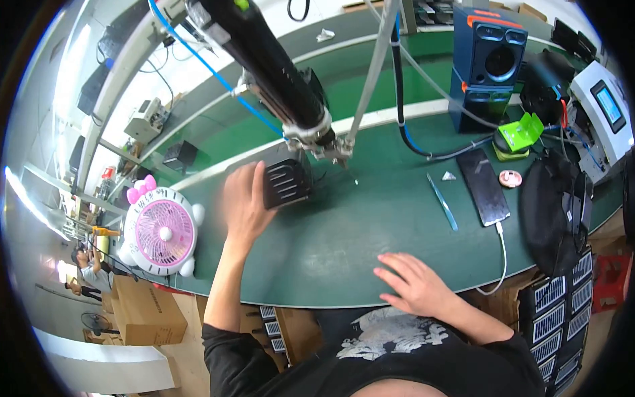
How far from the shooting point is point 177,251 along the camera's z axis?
569mm

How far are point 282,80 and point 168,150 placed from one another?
2.912ft

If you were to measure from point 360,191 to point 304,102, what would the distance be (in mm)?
281

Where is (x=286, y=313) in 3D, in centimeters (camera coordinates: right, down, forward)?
(-9.7, 35.2, 56.2)

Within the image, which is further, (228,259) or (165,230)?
(165,230)

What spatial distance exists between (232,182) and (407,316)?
46.6 centimetres

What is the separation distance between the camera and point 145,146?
1.258 meters

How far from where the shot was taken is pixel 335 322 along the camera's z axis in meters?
0.470

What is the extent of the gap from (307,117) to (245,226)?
22.5cm

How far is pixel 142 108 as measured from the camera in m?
0.948

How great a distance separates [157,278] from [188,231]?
297 mm

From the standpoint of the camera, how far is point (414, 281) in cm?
27.2

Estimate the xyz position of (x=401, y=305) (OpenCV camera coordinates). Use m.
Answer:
(0.139, 0.179, 0.291)

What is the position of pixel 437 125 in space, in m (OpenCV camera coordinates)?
(0.278, -0.170, 0.403)

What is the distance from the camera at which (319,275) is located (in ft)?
1.329

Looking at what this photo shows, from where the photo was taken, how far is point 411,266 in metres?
0.289

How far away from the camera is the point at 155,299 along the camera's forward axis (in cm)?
131.3

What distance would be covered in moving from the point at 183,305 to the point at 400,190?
2.294 meters

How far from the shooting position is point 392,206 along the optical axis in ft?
1.274
